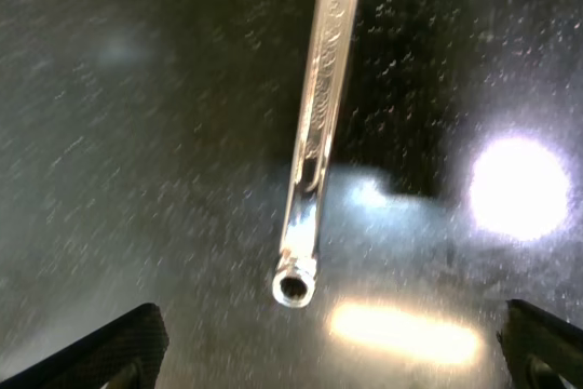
### Which way and how far, horizontally and vertically, to line the fingers up with the wrench?
0.3 inches left / 1.3 inches up.

### distance camera the wrench
Around 4.8 inches.

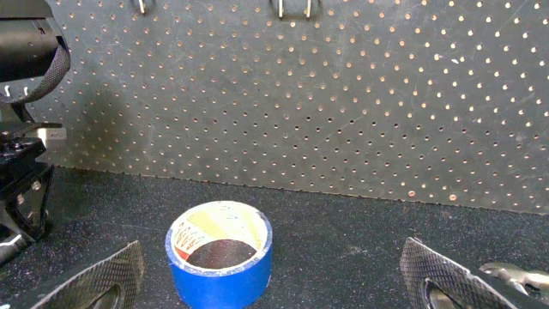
### Which way and how far, horizontally and vertically, to line the fingers up with the blue tape roll at pixel (221, 257)?
2.1 inches left / 5.6 inches down.

### distance camera the blue tape roll at pixel (221, 257)
Around 10.8 inches.

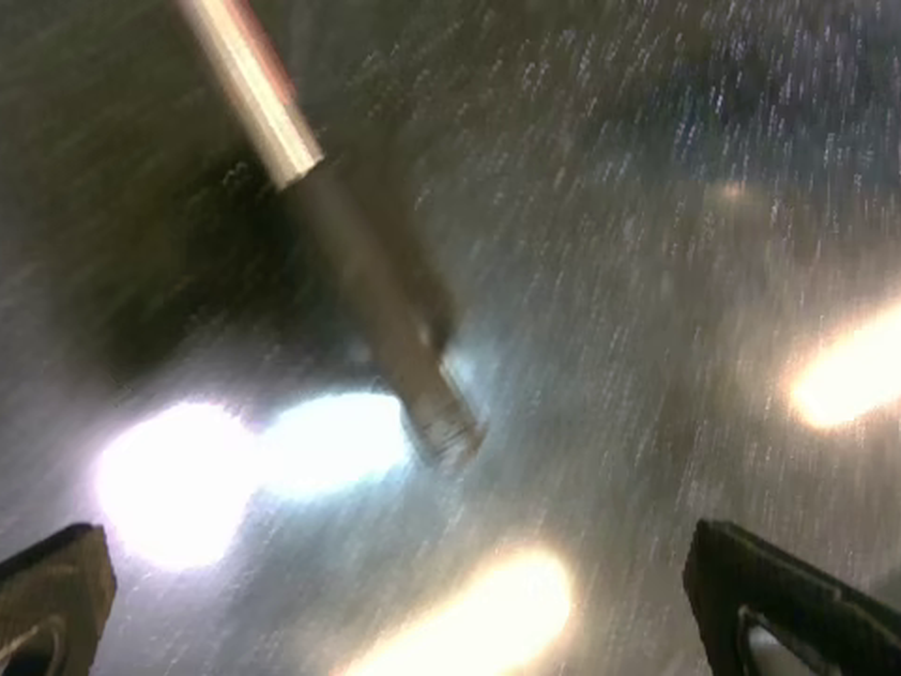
### Which way and how far, horizontally and vertically, to line the fingers up with the slim metal shaft at pixel (254, 85)?
1.4 inches left / 2.3 inches up.

### distance camera the slim metal shaft at pixel (254, 85)
Around 5.5 inches.

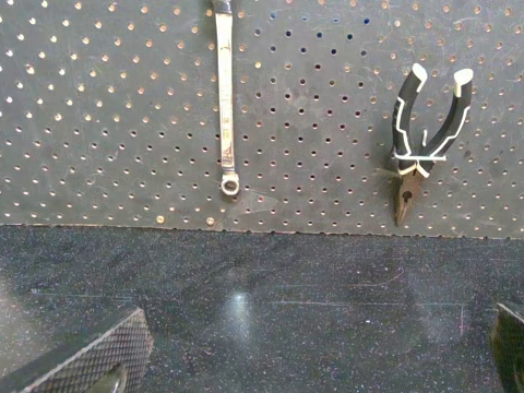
### Which way and how far, horizontally and vertically, to line the fingers up with the wrench at pixel (224, 98)?
3.7 inches left / 0.5 inches up.

### distance camera the wrench at pixel (224, 98)
Around 12.5 inches.

